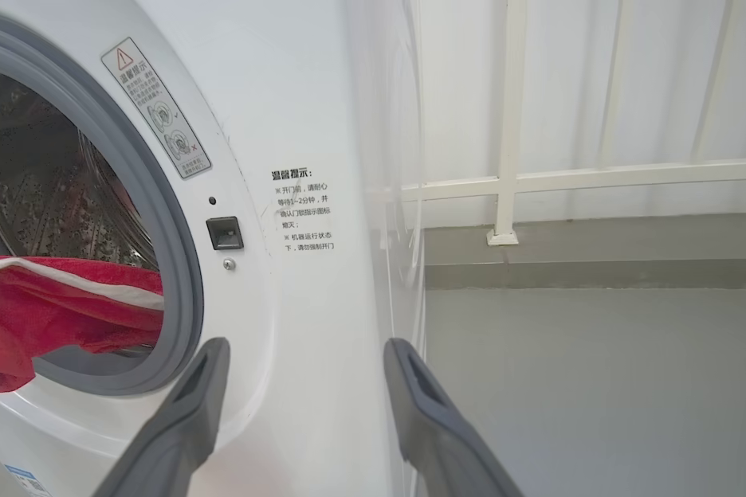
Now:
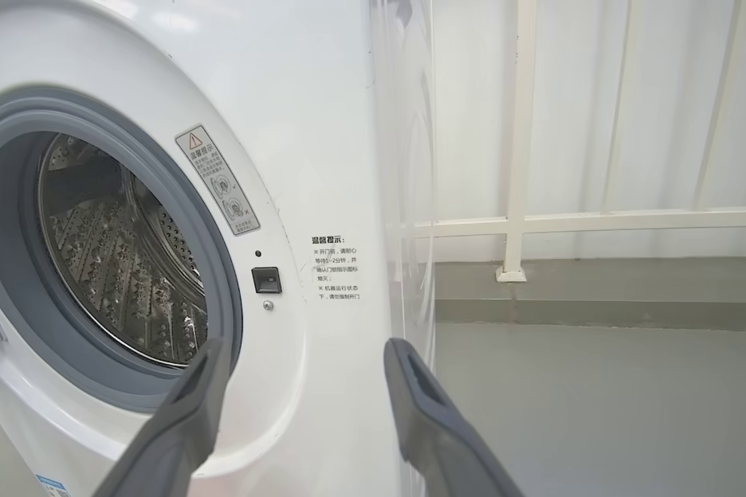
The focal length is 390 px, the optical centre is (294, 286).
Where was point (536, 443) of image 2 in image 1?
[532, 409]
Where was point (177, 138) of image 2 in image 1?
[103, 57]
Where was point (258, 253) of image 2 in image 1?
[212, 200]
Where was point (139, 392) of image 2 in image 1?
[100, 372]
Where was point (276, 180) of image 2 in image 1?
[224, 99]
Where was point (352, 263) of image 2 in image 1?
[323, 203]
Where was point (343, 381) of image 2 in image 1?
[320, 350]
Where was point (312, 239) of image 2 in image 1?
[273, 174]
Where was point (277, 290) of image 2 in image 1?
[238, 245]
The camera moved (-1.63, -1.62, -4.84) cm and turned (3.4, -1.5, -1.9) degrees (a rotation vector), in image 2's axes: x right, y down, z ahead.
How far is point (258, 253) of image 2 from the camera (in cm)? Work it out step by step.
Same point in image 1: (212, 200)
Lens distortion: small
Corrected for the turn = (212, 200) rotated by (-3.4, 1.5, 1.9) degrees = (226, 222)
Disparity in x = 226 - 258 = -32 px
Pixels from centre = 226 - 294 = -68 px
Depth = (focal length * move right - pixels from centre * move ahead) / disparity = (390 * (-1.63) - (-68) * (-4.84)) / (-32) = (-635.7 - 329.12) / (-32) = -964.82 / (-32) = 30.2 cm
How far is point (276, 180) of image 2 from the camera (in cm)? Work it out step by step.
Same point in image 1: (224, 99)
Lens distortion: small
Corrected for the turn = (224, 99) rotated by (-3.4, 1.5, 1.9) degrees = (242, 125)
Disparity in y = 125 - 180 = -55 px
Pixels from centre = 125 - 286 = -161 px
Depth = (focal length * move down - pixels from centre * move ahead) / disparity = (390 * (-1.62) - (-161) * (-4.84)) / (-55) = (-631.8 - 779.24) / (-55) = -1411.04 / (-55) = 25.7 cm
